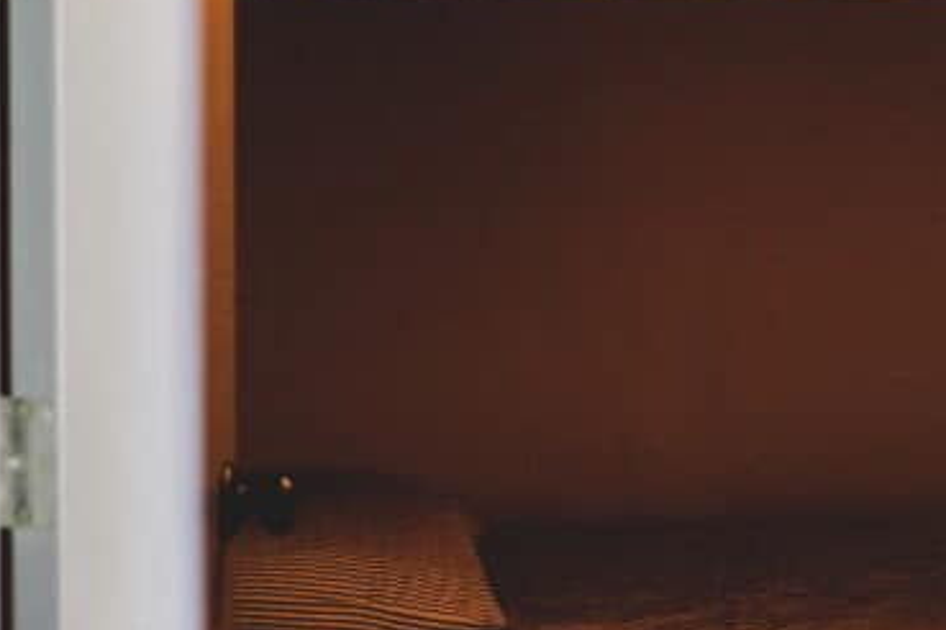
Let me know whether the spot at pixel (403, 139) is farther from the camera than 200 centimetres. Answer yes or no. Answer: yes
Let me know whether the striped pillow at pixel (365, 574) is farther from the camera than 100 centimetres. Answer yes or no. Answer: yes
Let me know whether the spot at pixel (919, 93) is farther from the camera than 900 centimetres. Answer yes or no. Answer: no
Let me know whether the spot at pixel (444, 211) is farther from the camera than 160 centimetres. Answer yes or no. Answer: yes
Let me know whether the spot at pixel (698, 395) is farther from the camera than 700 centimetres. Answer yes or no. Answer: no
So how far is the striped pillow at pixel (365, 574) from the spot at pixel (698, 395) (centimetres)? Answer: 102.6 centimetres
